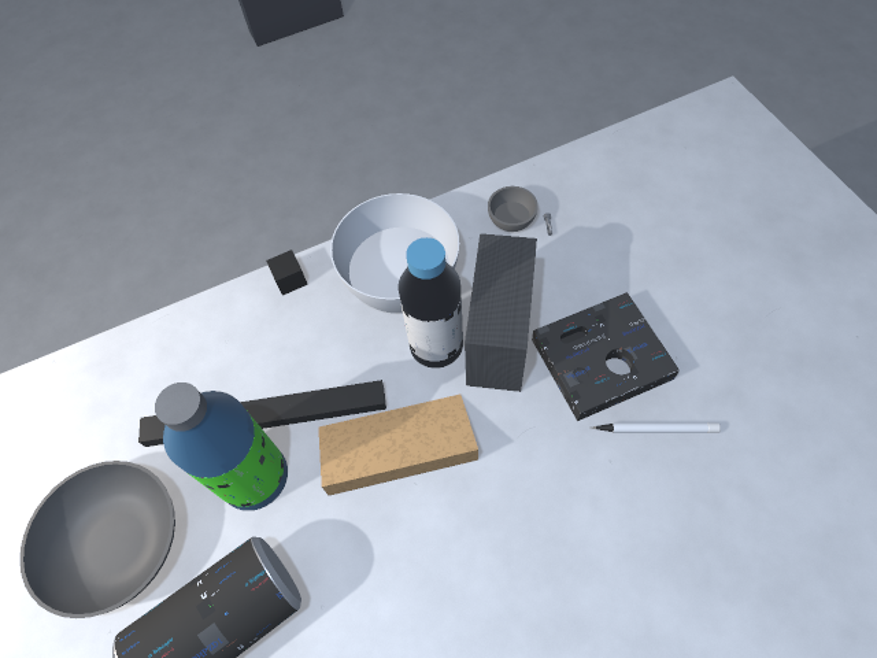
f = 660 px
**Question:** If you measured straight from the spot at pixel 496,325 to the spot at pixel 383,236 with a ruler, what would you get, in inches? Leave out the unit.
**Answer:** 8.1

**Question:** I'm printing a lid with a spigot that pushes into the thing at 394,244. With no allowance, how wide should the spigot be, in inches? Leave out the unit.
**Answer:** 4.8

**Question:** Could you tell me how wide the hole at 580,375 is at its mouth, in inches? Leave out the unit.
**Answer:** 0.6

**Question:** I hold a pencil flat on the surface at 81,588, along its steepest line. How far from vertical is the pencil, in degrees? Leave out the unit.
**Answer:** 58

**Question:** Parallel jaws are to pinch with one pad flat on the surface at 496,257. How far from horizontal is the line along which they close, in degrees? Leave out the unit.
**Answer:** 90

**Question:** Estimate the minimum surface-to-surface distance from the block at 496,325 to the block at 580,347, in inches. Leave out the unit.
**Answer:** 0.2

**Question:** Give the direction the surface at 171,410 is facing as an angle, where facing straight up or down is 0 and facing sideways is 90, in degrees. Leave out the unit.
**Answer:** 0

